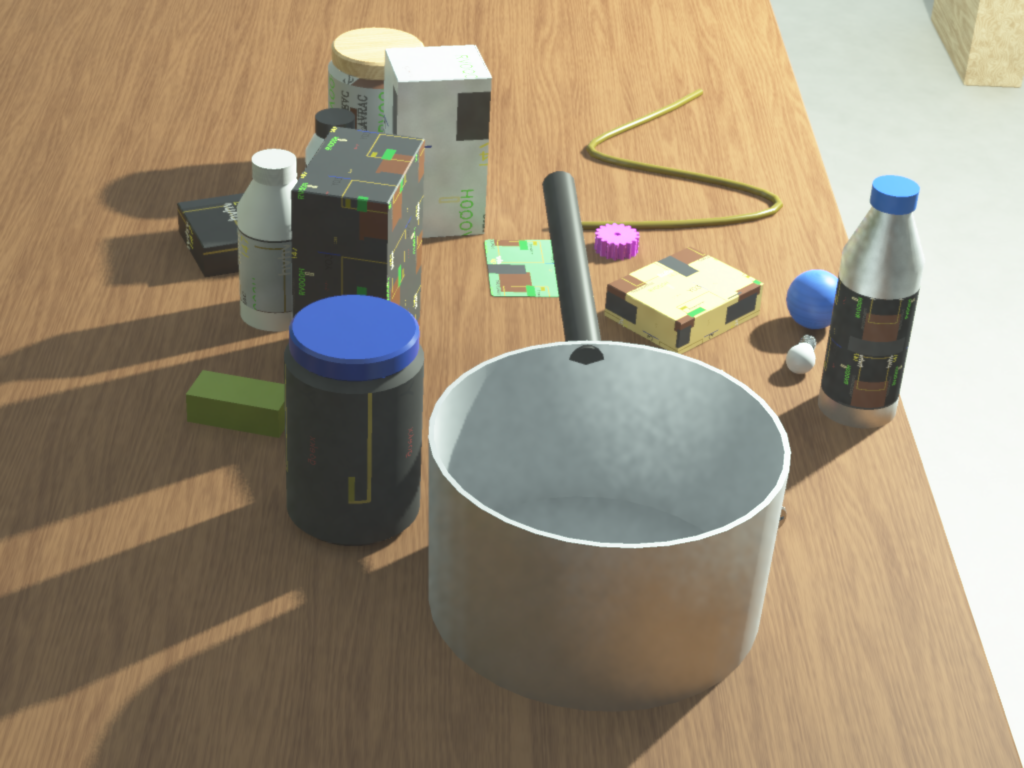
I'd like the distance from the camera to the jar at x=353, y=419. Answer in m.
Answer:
I'd say 1.08 m.
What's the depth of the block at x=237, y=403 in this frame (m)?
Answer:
1.22 m, roughly.
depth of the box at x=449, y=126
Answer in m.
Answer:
1.42 m.
